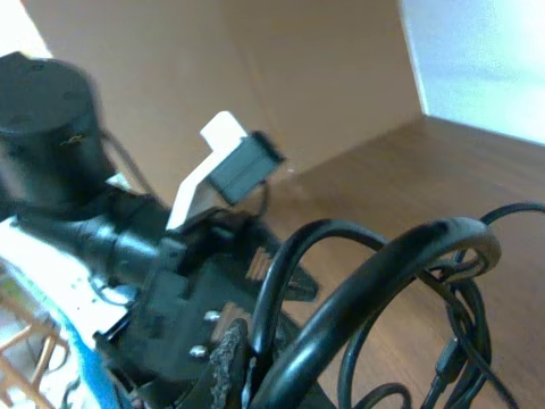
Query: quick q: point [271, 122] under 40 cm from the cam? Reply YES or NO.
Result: NO
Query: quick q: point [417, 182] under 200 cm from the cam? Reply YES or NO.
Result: YES
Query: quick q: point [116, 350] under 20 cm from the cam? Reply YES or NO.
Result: NO
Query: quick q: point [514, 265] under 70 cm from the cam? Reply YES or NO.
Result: YES
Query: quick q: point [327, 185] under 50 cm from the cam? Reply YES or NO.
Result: NO
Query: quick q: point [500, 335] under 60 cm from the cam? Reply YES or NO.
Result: YES
